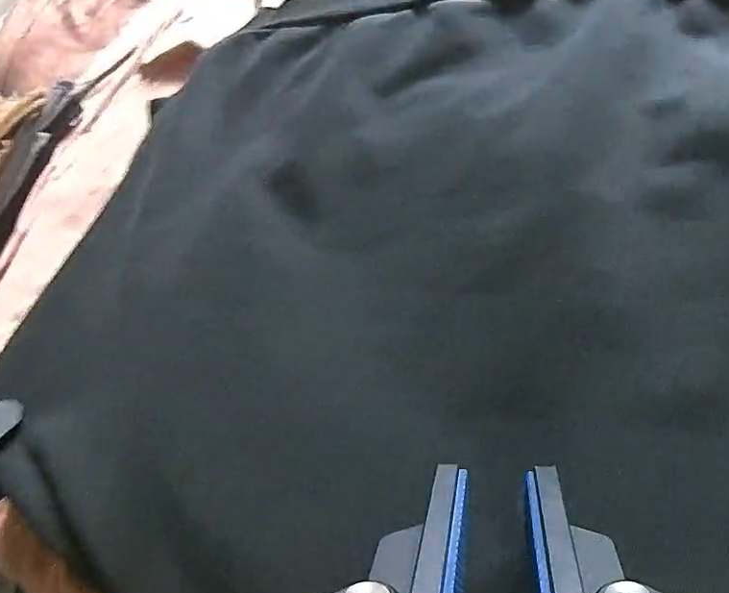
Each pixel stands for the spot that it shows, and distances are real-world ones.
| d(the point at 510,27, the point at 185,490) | 0.189m |
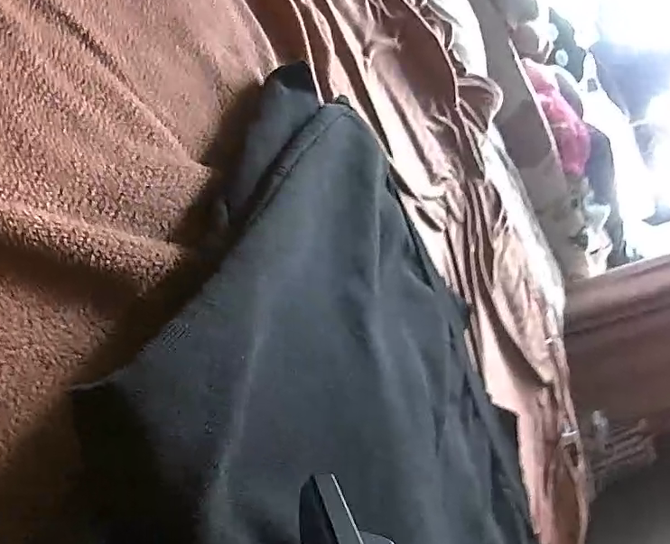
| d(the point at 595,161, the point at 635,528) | 1.278m |
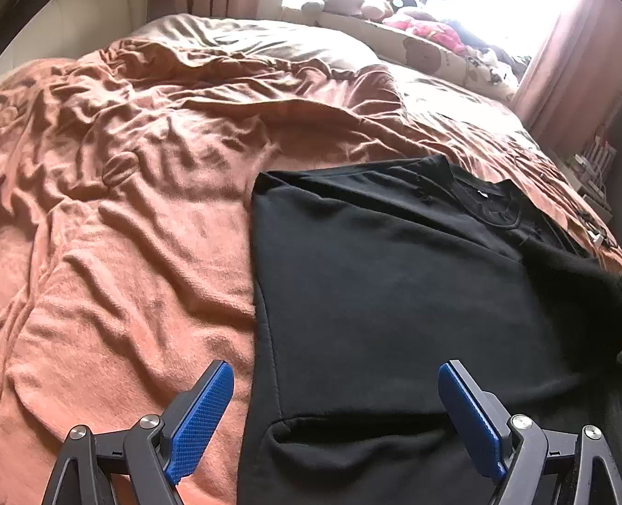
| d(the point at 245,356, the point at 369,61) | 0.725m |
